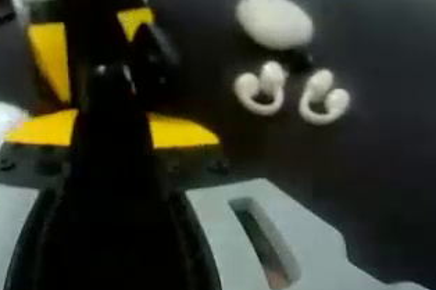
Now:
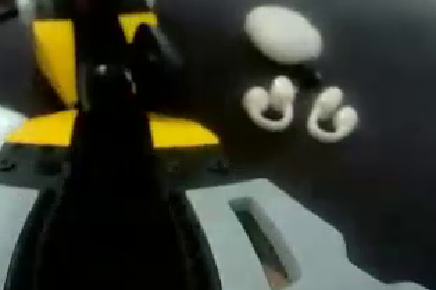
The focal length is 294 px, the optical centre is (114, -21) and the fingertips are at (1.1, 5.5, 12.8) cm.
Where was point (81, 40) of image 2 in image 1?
[75, 42]
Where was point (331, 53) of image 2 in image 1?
[322, 37]
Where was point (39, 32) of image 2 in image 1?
[34, 36]
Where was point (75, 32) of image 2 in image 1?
[67, 36]
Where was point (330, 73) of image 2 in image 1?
[321, 56]
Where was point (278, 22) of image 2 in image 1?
[270, 10]
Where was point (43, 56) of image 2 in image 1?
[39, 58]
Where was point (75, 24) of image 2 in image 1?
[67, 28]
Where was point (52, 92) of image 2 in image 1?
[49, 90]
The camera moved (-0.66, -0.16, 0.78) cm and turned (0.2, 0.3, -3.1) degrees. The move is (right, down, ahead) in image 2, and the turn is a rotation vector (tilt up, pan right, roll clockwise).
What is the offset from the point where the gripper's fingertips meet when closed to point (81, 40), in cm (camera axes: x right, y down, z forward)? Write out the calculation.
In image 1: (75, 42)
Lens distortion: small
With the camera's turn undone = (75, 42) rotated by (-0.2, -0.3, 3.1) degrees = (70, 41)
Disparity in x = 70 - 81 = -11 px
Pixels from centre = 70 - 114 = -44 px
Depth = (focal length · move right - pixels from centre · move ahead) / disparity = (294 · (-0.66) - (-44) · 0.78) / (-11) = (-194.04 - (-34.32)) / (-11) = -159.72 / (-11) = 14.5 cm
Right of the camera = (x - centre x) · depth / focal length = (81 - 114) · 14.5 / 294 = -1.6 cm
Down from the camera = (y - centre y) · depth / focal length = (40 - (-21)) · 14.5 / 294 = 3.0 cm
Offset = (right, down, depth) - fingertips = (-1.6, 3.0, 14.5) - (1.1, 5.5, 12.8) = (-2.7, -2.5, 1.7) cm
If I closed now, would that point be between the fingertips? no
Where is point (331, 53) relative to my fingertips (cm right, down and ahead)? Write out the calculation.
In image 1: (322, 37)
Lens distortion: too large to triangulate
Depth by eye ≈ 17.4 cm
Right of the camera ≈ 16.5 cm
Down from the camera ≈ 5.7 cm
Offset = (right, down, depth) - fingertips = (16.5, 5.7, 17.4) - (1.1, 5.5, 12.8) = (15.4, 0.2, 4.6) cm
If I closed now, would that point be between the fingertips? no
